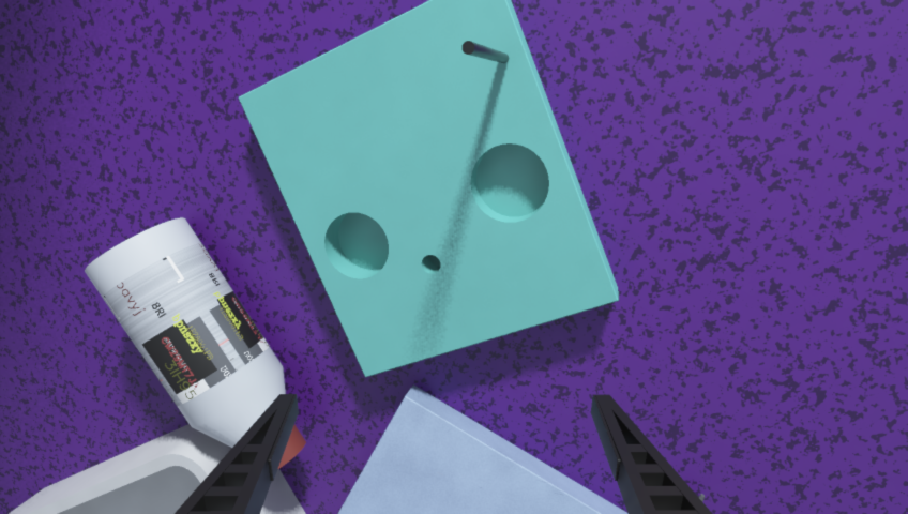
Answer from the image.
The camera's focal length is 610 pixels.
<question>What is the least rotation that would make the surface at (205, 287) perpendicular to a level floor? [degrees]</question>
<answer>13°</answer>
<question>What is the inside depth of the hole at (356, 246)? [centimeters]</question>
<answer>1.6 centimeters</answer>
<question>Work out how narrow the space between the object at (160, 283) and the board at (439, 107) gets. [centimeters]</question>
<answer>4.2 centimeters</answer>
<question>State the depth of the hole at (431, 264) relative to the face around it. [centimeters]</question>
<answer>1.3 centimeters</answer>
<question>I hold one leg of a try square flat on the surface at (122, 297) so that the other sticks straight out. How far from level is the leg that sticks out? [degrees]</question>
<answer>89°</answer>
